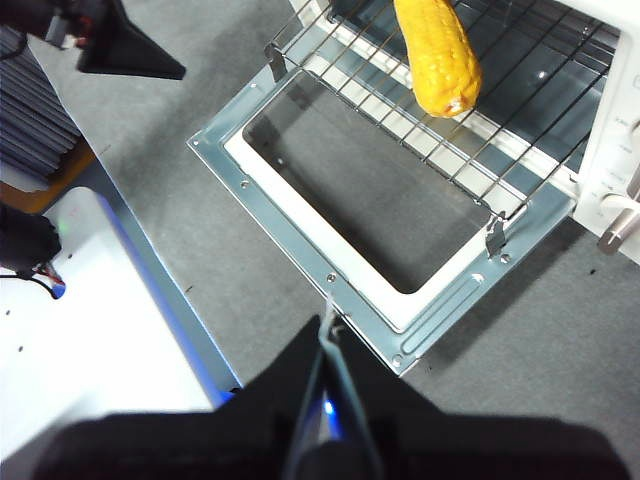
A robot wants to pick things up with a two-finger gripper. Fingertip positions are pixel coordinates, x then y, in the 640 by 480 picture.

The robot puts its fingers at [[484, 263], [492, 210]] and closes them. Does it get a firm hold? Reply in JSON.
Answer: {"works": false, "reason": "blocked"}

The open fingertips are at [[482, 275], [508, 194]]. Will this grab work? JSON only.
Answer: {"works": false, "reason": "blocked"}

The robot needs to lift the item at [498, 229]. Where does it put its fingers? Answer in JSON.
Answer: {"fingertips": [[468, 201], [526, 269]]}

